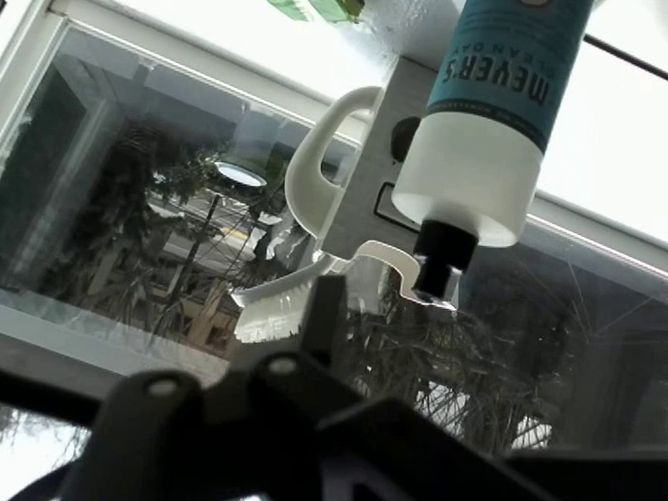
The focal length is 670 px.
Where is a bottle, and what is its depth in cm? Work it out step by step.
Location: (502, 49)
Edge pixels: (439, 73), (557, 112)
Size in the image = √((557 − 439)² + (112 − 73)²) = 124 px
True size ≈ 6.0 cm
Distance = focal length × true size ÷ size in the image = 670 × 6.0 ÷ 124 = 32.4 cm
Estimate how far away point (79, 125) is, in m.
0.719
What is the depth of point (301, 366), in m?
0.115
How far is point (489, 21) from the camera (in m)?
0.319
